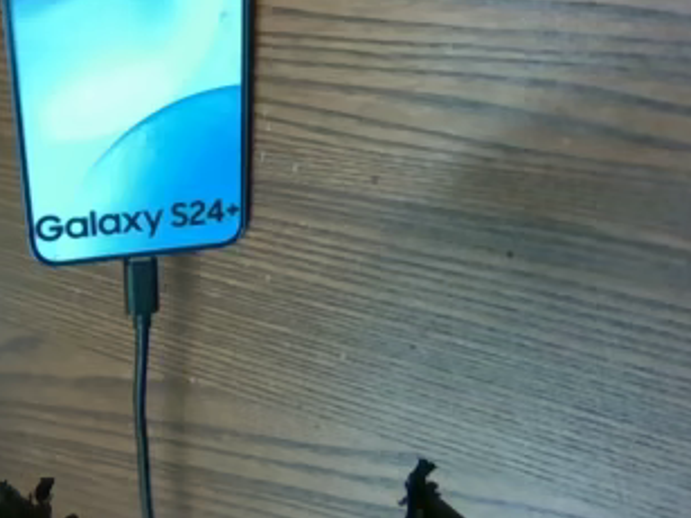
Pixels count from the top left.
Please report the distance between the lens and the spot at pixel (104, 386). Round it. Close to 31 cm.
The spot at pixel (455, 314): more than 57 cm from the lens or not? Nope
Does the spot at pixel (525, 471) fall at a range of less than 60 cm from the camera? Yep
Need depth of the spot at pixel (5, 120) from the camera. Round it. Its depth is about 29 cm.
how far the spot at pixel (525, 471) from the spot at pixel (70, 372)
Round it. Estimated: 20 cm.
